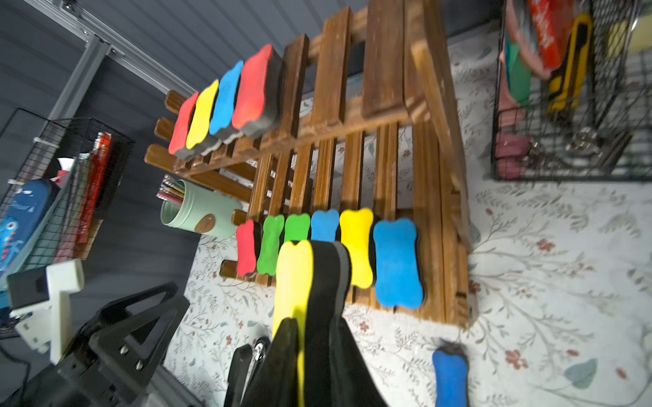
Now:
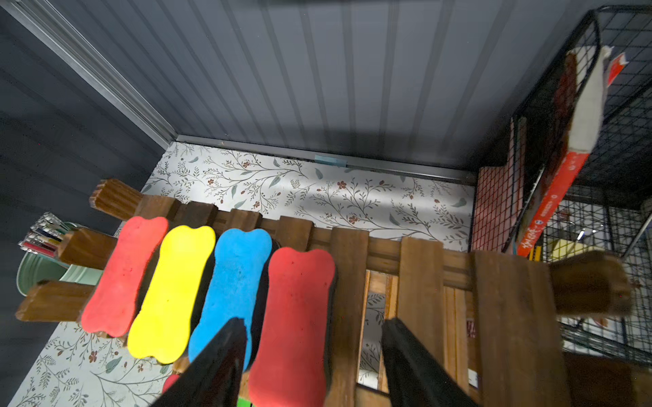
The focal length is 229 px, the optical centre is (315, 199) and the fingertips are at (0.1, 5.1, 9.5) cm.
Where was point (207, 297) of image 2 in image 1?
[215, 105]
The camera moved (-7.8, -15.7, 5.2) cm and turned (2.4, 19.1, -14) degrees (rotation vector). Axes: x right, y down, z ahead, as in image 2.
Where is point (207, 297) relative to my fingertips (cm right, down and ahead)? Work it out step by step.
Same point in image 1: (215, 105)
Lens distortion: small
Corrected for the turn = (215, 105) rotated by (-2.4, -19.1, 14) degrees = (142, 61)
Disparity in y = 61 - 297 = -236 px
Pixels from centre = 61 - 199 = -138 px
Depth = (focal length * move down - pixels from centre * move ahead) / disparity = (229 * (-15.7) - (-138) * 5.2) / (-236) = (-3595.3 - (-717.6)) / (-236) = -2877.7 / (-236) = 12.2 cm
Right of the camera ≈ -5.8 cm
Down from the camera ≈ 4.9 cm
Offset = (right, down, depth) - fingertips = (-5.8, 4.9, 12.2) - (0.1, 5.1, 9.5) = (-5.9, -0.2, 2.7) cm
Would closing now pinch that exact spot? no
